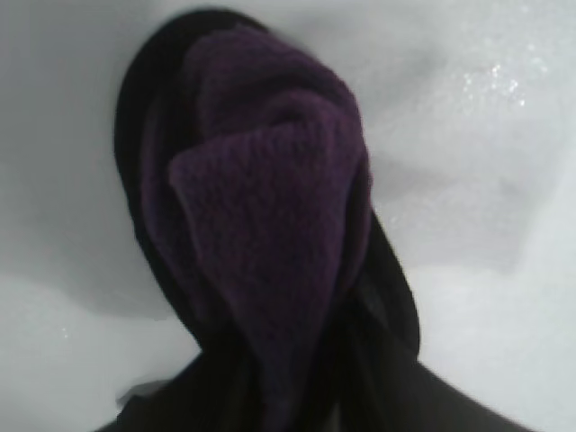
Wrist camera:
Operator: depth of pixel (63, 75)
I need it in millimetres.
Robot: 108 millimetres
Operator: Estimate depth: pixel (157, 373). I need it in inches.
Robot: 5.9 inches
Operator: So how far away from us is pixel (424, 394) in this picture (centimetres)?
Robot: 7.2 centimetres
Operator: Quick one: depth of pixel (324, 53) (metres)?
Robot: 0.104 metres
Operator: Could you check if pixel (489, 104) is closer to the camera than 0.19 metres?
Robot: Yes
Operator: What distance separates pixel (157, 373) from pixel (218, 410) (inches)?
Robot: 3.6 inches
